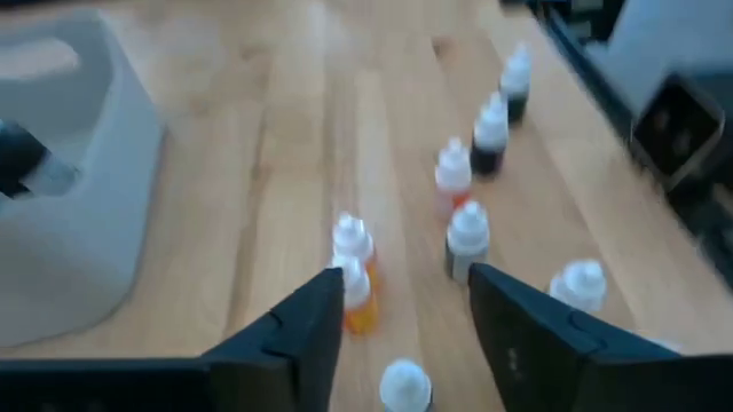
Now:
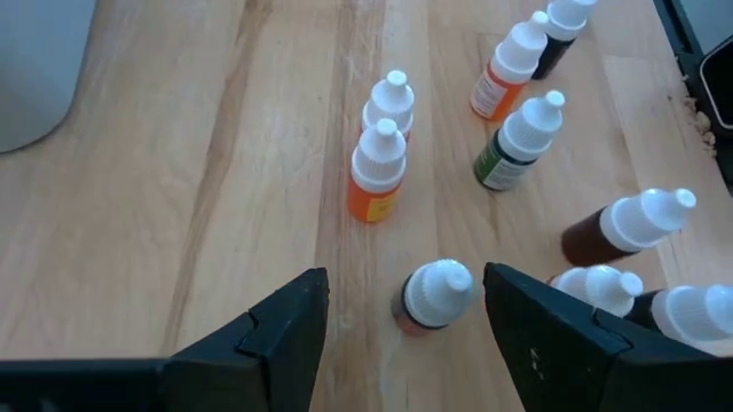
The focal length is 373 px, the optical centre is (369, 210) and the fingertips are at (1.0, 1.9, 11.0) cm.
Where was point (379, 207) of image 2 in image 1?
[361, 320]
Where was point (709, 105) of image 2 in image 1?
[648, 161]
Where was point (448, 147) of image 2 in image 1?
[420, 253]
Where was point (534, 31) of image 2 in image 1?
[454, 156]
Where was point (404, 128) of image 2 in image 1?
[365, 255]
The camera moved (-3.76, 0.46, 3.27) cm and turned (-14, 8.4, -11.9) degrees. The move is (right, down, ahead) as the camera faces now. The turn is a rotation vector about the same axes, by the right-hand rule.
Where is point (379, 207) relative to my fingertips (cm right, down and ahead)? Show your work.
Match in image 1: (361, 320)
Lens distortion: small
With the camera's turn undone = (361, 320) rotated by (14, -8.4, 11.9) degrees = (294, 218)
Disparity in x = 294 − 379 = -85 px
Pixels from centre = 294 − 369 = -75 px
Depth = (focal length × move right − pixels from centre × move ahead) ÷ disparity = (373 × (-3.76) − (-75) × 3.27) ÷ (-85) = (-1402.48 − (-245.25)) ÷ (-85) = -1157.23 ÷ (-85) = 13.6 cm
Right of the camera = (x − centre x) × depth ÷ focal length = (379 − 369) × 13.6 ÷ 373 = 0.4 cm
Down from the camera = (y − centre y) × depth ÷ focal length = (207 − 210) × 13.6 ÷ 373 = -0.1 cm
From the fingertips = (right, down, depth) − fingertips = (0.4, -0.1, 13.6) − (1.0, 1.9, 11.0) = (-0.6, -2.0, 2.6) cm
Between the fingers? no
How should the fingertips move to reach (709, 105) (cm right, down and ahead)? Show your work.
Match in image 1: (648, 161)
Lens distortion: small
With the camera's turn undone = (648, 161) rotated by (14, -8.4, 11.9) degrees = (593, 125)
Disparity in x = 593 − 709 = -116 px
Pixels from centre = 593 − 369 = 224 px
Depth = (focal length × move right − pixels from centre × move ahead) ÷ disparity = (373 × (-3.76) − 224 × 3.27) ÷ (-116) = (-1402.48 − 732.48) ÷ (-116) = -2134.96 ÷ (-116) = 18.4 cm
Right of the camera ≈ 17.0 cm
Down from the camera ≈ -5.2 cm
From the fingertips = (right, down, depth) − fingertips = (17.0, -5.2, 18.4) − (1.0, 1.9, 11.0) = (16.0, -7.1, 7.4) cm
Between the fingers? no
